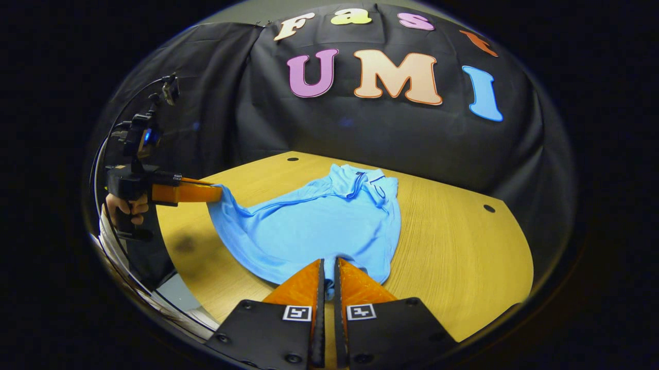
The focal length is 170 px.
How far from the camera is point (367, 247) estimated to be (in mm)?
286

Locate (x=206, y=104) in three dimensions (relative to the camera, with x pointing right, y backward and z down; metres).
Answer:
(-0.696, -0.588, -0.544)

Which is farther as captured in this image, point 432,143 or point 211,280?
point 432,143

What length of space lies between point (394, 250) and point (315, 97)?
776 mm

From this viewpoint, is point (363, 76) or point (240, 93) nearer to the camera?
point (363, 76)

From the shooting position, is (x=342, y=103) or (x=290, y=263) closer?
(x=290, y=263)

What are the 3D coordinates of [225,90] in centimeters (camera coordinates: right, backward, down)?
(-64.0, -65.3, -68.0)

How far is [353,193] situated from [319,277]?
361mm

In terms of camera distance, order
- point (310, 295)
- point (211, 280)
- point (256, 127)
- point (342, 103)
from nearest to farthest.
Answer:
point (310, 295) → point (211, 280) → point (342, 103) → point (256, 127)

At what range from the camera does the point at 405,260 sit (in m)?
0.247

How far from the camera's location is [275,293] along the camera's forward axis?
8.0 cm

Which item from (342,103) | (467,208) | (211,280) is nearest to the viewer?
(211,280)

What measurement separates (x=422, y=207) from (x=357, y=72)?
2.183 ft

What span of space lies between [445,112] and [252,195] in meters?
0.778

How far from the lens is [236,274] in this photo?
0.667ft

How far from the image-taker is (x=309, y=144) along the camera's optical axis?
2.753ft

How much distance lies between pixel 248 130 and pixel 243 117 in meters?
0.114

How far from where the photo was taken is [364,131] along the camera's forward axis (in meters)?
0.673

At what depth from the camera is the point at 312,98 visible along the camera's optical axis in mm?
684

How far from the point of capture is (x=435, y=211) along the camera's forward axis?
0.389 metres

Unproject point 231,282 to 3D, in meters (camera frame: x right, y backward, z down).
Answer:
(-0.161, -0.186, 0.170)

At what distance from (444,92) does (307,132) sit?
0.698m

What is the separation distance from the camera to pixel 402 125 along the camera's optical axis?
0.582m
